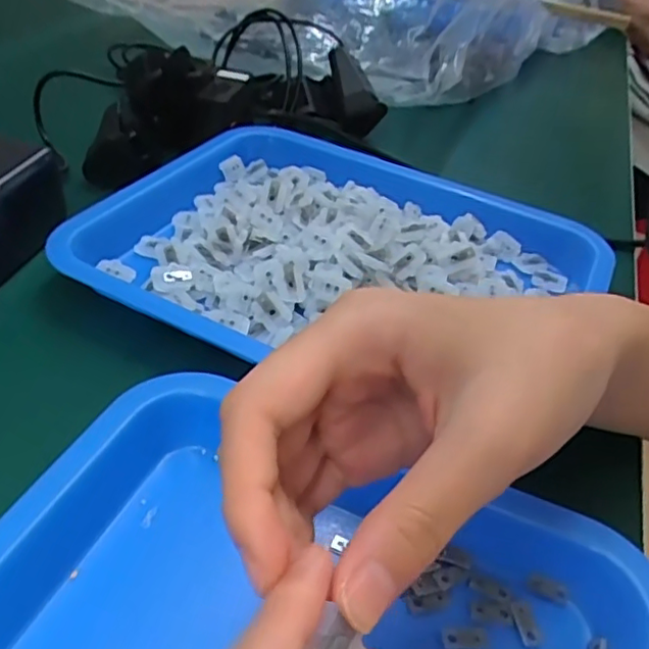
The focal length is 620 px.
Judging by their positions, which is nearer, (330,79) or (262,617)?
(262,617)

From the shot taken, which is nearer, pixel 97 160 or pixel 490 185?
pixel 97 160

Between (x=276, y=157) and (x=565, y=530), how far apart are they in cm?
33.3

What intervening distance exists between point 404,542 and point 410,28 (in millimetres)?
634

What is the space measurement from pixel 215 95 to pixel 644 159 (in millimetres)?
893

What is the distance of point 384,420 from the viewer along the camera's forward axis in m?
0.184

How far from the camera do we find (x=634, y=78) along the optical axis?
0.906 m

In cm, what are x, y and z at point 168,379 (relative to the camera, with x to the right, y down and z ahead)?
(-6.7, 2.3, 26.4)

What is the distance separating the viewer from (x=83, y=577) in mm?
224

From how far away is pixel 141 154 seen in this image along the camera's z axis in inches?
17.62

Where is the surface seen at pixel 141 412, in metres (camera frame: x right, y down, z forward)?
(-0.076, 0.036, 0.255)

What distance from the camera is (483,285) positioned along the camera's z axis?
35.8 cm

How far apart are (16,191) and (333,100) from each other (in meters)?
0.277

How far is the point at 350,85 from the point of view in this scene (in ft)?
1.684

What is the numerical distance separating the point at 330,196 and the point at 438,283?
0.366ft

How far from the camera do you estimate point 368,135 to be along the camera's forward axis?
1.799 feet

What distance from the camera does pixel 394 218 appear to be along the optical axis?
0.370m

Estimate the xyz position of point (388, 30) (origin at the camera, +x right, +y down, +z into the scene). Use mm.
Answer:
(68, -314, 658)

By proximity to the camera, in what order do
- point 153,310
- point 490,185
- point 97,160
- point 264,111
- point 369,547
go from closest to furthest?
1. point 369,547
2. point 153,310
3. point 97,160
4. point 264,111
5. point 490,185

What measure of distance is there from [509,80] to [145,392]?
587mm

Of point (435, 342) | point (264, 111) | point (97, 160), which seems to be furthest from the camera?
point (264, 111)

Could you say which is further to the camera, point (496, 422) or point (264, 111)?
point (264, 111)

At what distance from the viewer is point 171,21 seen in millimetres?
700
